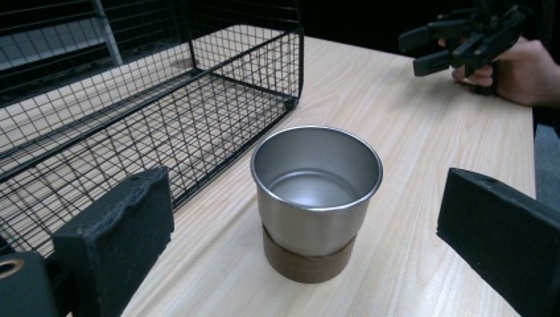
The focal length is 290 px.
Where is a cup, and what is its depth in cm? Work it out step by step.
Location: (316, 165)
Opposite edges: (309, 126), (334, 275)
Size in pixels = √((334 − 309)² + (275 − 126)²) = 151 px
Real size ≈ 10.6 cm
Distance from the camera = focal length × real size / size in pixels = 290 × 10.6 / 151 = 20.4 cm
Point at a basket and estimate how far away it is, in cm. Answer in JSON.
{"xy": [148, 83], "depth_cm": 44.3}
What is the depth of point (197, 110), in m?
0.386
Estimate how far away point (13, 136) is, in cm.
34.0
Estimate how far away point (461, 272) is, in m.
0.207
